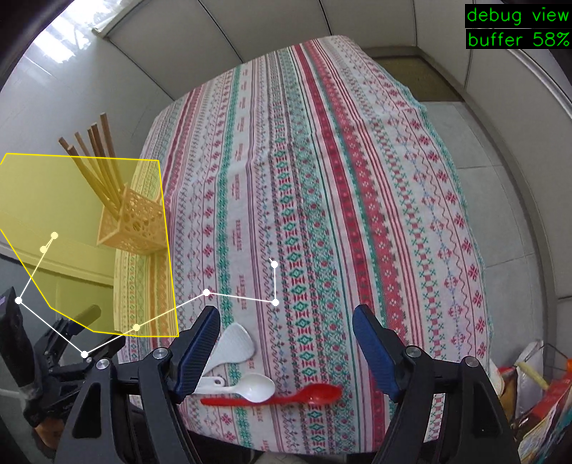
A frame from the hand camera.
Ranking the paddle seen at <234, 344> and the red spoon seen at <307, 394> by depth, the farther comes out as the paddle.
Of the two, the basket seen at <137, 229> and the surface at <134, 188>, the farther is the surface at <134, 188>.
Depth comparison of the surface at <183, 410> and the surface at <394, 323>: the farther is the surface at <183, 410>.
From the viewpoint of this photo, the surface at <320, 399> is 183 mm away.
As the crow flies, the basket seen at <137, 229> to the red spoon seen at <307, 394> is 301 mm.
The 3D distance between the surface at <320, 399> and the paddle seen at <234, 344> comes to 117 mm.
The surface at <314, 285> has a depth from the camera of 227 mm.
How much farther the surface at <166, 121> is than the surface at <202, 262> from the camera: 168 mm.
